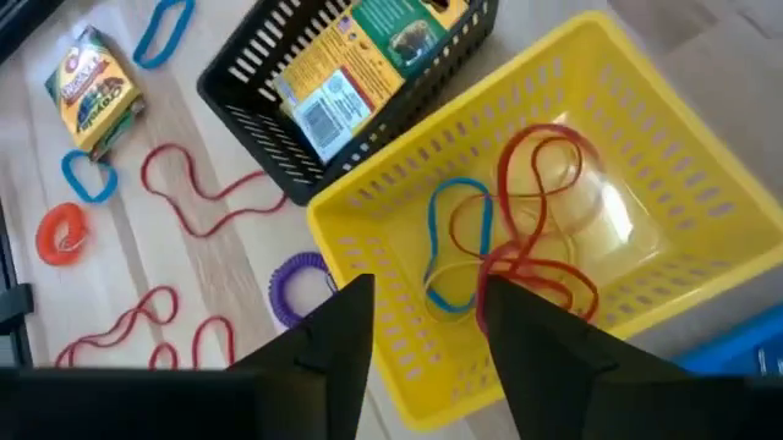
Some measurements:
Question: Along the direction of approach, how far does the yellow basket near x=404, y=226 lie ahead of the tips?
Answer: 11.7 cm

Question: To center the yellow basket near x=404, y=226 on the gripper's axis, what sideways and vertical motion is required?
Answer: left by 0.4 cm; down by 2.7 cm

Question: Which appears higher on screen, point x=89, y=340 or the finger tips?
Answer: the finger tips

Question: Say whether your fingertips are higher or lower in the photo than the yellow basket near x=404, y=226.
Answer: lower

